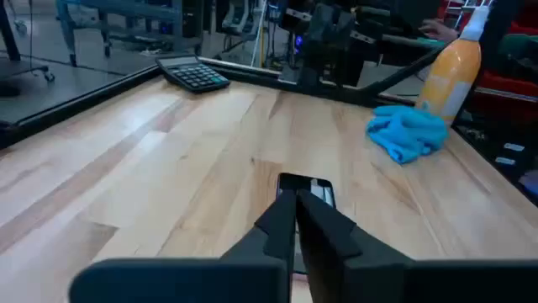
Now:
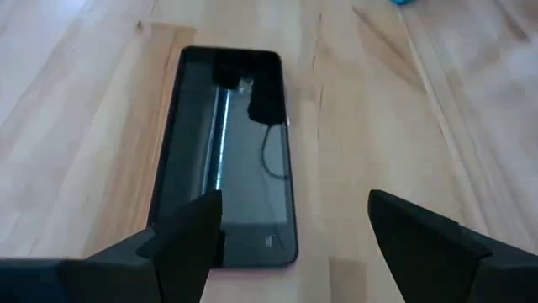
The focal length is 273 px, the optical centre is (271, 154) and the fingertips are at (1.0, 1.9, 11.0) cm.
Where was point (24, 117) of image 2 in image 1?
[197, 202]
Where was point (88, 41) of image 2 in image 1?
[227, 166]
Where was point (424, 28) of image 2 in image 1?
[419, 180]
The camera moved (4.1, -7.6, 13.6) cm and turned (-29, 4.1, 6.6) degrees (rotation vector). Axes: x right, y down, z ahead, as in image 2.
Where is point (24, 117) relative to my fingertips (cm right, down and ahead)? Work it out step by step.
In image 1: (197, 202)
Lens distortion: small
Without the rotation = (197, 202) rotated by (29, -4.1, -6.6) degrees = (170, 70)
Disparity in x = 170 - 24 = 146 px
Pixels from centre = 170 - 271 = -101 px
Depth = (focal length · move right - pixels from centre · move ahead) / disparity = (273 · 4.1 - (-101) · 13.6) / 146 = (1119.3 - (-1373.6)) / 146 = 2492.9 / 146 = 17.1 cm
Right of the camera ≈ -15.7 cm
Down from the camera ≈ -2.3 cm
Offset = (right, down, depth) - fingertips = (-15.7, -2.3, 17.1) - (1.0, 1.9, 11.0) = (-16.7, -4.2, 6.1) cm
Would closing now pinch that exact spot? no
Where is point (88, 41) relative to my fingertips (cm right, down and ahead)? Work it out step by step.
In image 1: (227, 166)
Lens distortion: small
Without the rotation = (227, 166) rotated by (29, -4.1, -6.6) degrees = (193, 25)
Disparity in x = 193 - 88 = 105 px
Pixels from centre = 193 - 271 = -78 px
Depth = (focal length · move right - pixels from centre · move ahead) / disparity = (273 · 4.1 - (-78) · 13.6) / 105 = (1119.3 - (-1060.8)) / 105 = 2180.1 / 105 = 20.8 cm
Right of the camera ≈ -14.1 cm
Down from the camera ≈ -8.7 cm
Offset = (right, down, depth) - fingertips = (-14.1, -8.7, 20.8) - (1.0, 1.9, 11.0) = (-15.1, -10.6, 9.8) cm
Would closing now pinch that exact spot? no
